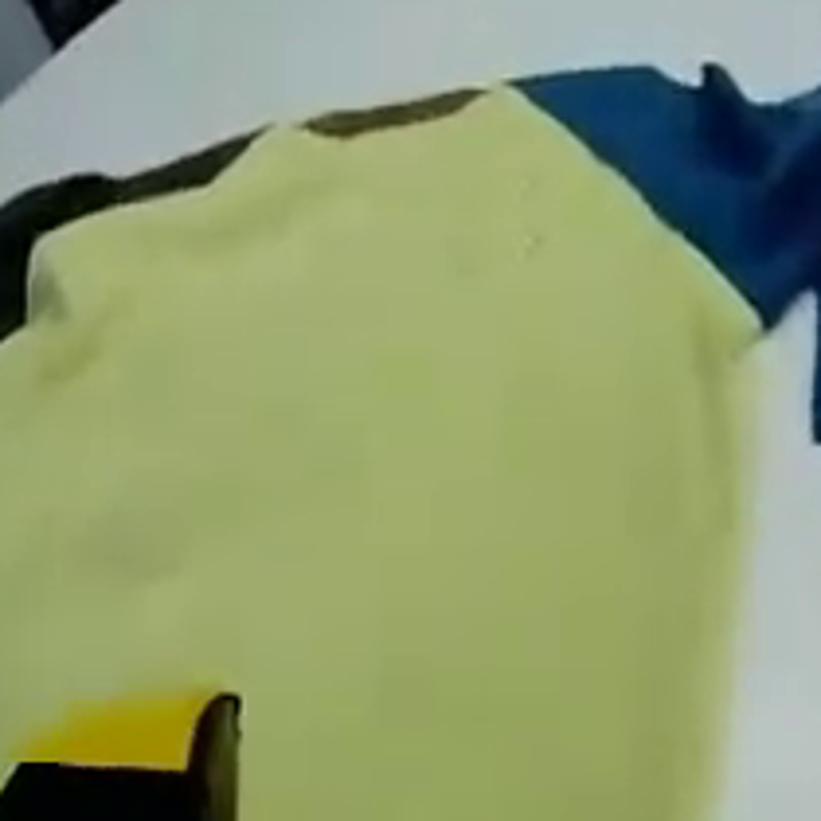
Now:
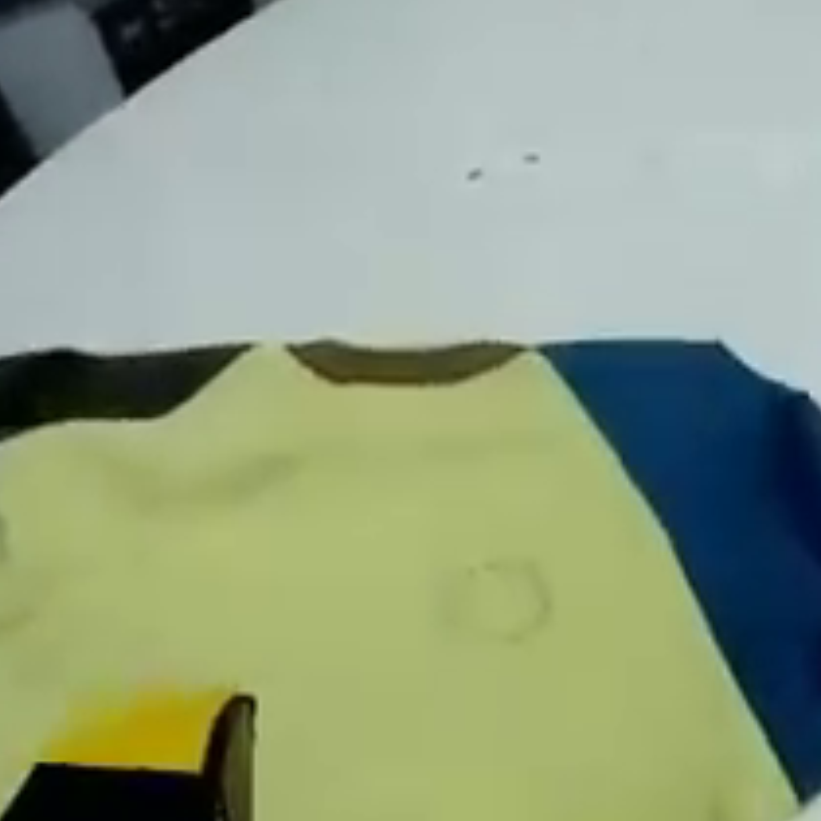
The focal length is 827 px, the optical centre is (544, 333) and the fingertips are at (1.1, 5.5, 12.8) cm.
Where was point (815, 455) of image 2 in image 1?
[740, 121]
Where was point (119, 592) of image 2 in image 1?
[170, 319]
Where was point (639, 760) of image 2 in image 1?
[624, 320]
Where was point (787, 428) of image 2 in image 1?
[715, 106]
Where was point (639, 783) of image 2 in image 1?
[634, 330]
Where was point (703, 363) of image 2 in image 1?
[640, 79]
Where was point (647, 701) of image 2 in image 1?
[630, 278]
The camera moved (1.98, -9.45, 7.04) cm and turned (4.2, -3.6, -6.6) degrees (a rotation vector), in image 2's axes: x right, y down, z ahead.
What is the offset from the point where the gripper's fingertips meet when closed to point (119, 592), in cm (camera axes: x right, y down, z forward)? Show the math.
In image 1: (170, 319)
Lens distortion: too large to triangulate
Depth ≈ 26.2 cm
Right of the camera ≈ -15.5 cm
Down from the camera ≈ 9.4 cm
From the fingertips = (right, down, depth) - fingertips = (-15.5, 9.4, 26.2) - (1.1, 5.5, 12.8) = (-16.6, 3.9, 13.4) cm
Between the fingers? no
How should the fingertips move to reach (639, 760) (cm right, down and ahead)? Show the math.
In image 1: (624, 320)
Lens distortion: too large to triangulate
Depth ≈ 19.7 cm
Right of the camera ≈ 2.5 cm
Down from the camera ≈ 11.3 cm
From the fingertips = (right, down, depth) - fingertips = (2.5, 11.3, 19.7) - (1.1, 5.5, 12.8) = (1.4, 5.8, 6.9) cm
Between the fingers? no
